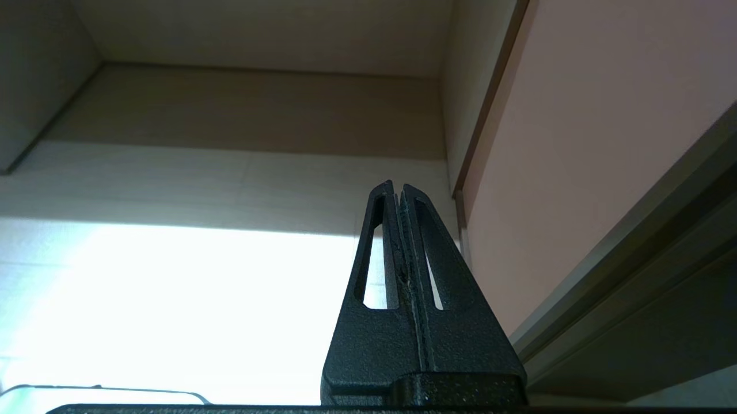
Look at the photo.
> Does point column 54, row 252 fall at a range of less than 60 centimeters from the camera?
No
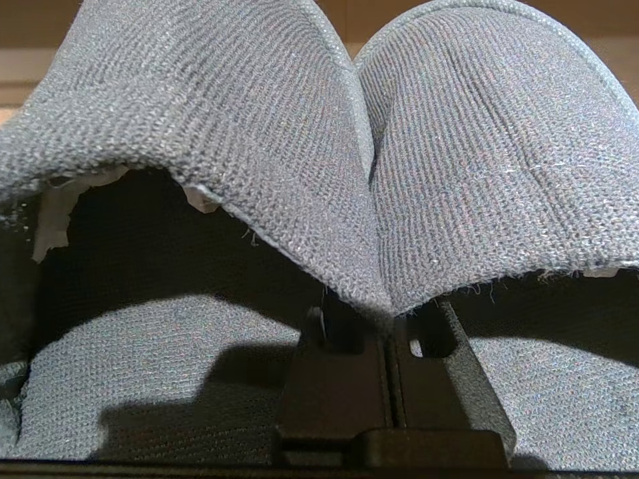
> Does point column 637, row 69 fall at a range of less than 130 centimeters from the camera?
Yes
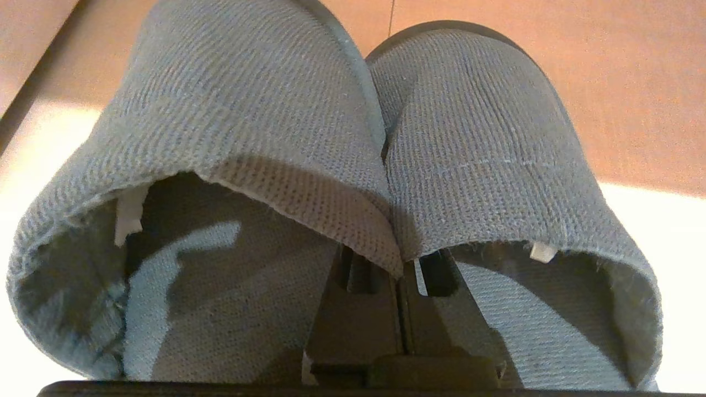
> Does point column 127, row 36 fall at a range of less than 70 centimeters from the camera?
Yes
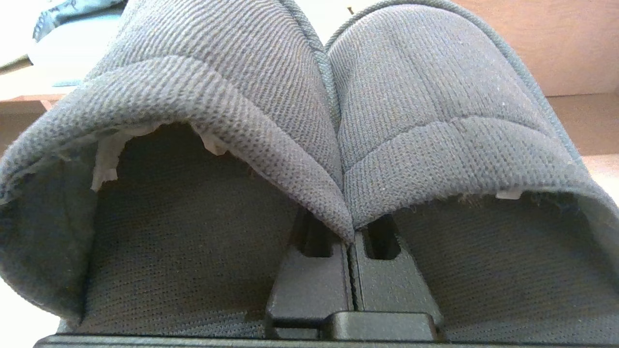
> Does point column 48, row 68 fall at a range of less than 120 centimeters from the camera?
Yes
